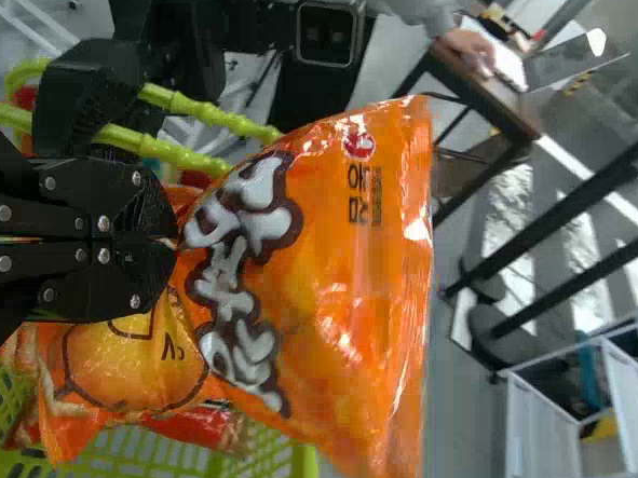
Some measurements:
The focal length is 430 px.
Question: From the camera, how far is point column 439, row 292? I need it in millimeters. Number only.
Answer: 2061

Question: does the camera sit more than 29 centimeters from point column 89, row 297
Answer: No

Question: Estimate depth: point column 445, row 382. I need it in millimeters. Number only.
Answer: 1715

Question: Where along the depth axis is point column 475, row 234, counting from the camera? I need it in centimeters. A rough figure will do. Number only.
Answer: 258

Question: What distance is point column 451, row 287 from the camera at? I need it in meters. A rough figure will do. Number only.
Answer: 2.03

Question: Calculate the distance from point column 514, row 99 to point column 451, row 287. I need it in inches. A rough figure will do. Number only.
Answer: 45

